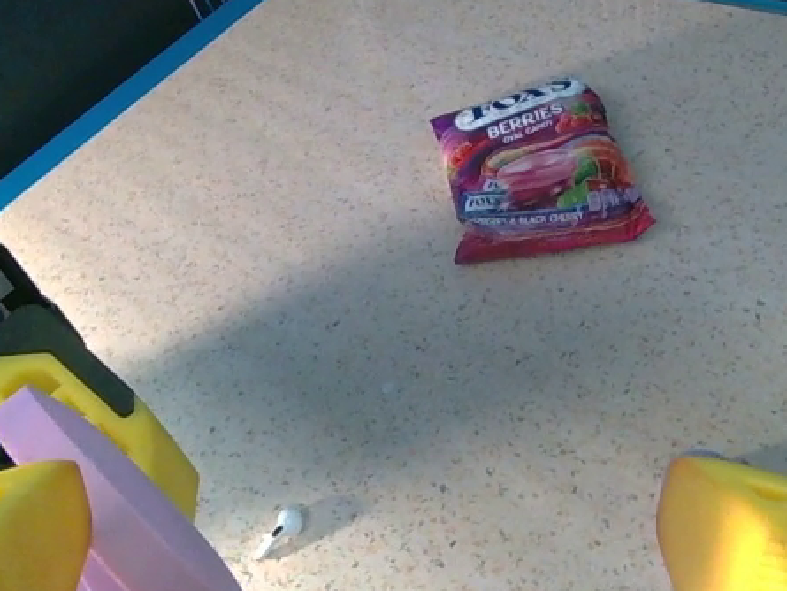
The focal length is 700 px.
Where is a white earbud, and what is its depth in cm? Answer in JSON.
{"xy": [290, 519], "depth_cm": 37.9}
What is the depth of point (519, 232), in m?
0.440
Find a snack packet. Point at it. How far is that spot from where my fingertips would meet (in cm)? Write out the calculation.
Where the fingertips would meet: pixel (371, 496), depth ≈ 9.3 cm
Snack packet: pixel (542, 179), depth ≈ 44.7 cm
Forward = object depth − fingertip depth = 44.7 − 9.3 = 35.4 cm
Right of the fingertips ≈ 11.5 cm
Down from the fingertips ≈ -7.3 cm
Total distance = √(forward² + right² + down²) = √(35.4² + 11.5² + (-7.3)²) = 37.9 cm
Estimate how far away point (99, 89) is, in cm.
77.4
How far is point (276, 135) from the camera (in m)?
0.624
